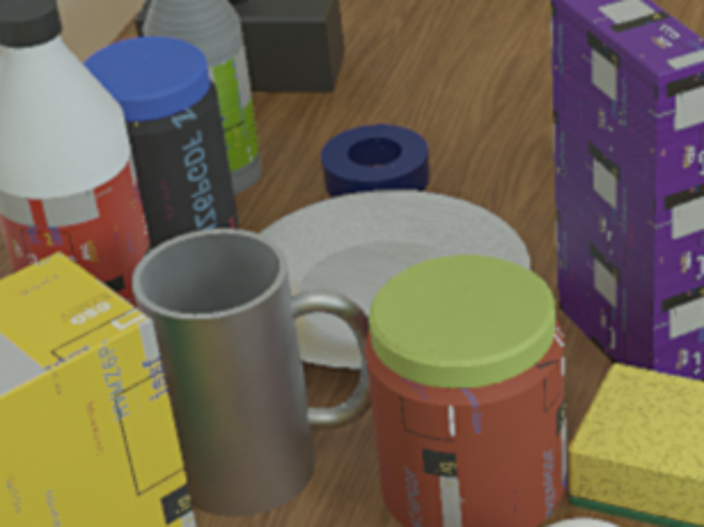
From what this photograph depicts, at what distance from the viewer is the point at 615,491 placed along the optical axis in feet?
2.476

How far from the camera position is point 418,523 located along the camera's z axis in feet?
2.477

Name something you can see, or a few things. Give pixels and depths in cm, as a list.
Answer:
- bottle (58,152): 79.4 cm

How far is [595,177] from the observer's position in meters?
0.806

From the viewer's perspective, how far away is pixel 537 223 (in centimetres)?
96.2
